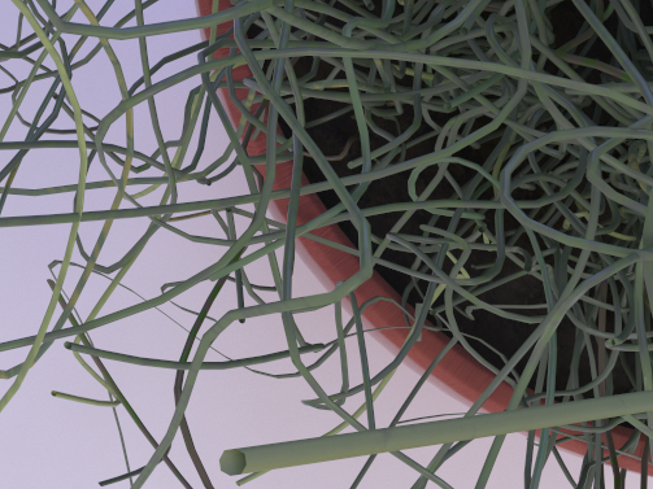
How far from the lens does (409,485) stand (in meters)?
0.33

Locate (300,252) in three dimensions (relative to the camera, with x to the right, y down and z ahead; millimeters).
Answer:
(-5, 2, 235)

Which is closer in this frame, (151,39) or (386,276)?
(386,276)

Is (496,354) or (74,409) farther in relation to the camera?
(74,409)

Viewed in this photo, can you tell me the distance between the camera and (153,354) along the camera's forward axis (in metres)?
0.33

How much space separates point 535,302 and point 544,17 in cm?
6

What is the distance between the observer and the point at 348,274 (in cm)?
22

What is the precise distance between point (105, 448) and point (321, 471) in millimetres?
63

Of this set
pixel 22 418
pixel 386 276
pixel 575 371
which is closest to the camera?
pixel 575 371

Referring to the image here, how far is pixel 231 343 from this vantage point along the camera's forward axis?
0.33 m

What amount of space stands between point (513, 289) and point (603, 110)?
4cm

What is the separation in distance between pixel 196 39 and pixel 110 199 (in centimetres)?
5

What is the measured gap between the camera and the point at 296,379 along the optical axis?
1.08 feet

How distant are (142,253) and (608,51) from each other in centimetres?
15

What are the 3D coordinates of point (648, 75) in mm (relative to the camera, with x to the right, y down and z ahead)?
(61, -32, 225)

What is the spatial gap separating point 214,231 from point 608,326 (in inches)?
5.2

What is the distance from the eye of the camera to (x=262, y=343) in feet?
1.08

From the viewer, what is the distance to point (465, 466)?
33 centimetres

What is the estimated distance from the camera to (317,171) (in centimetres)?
24

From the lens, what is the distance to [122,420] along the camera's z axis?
0.33 m

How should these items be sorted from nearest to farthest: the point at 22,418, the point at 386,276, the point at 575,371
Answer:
1. the point at 575,371
2. the point at 386,276
3. the point at 22,418

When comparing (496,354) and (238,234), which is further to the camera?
(238,234)

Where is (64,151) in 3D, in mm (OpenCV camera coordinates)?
(-76, -27, 330)
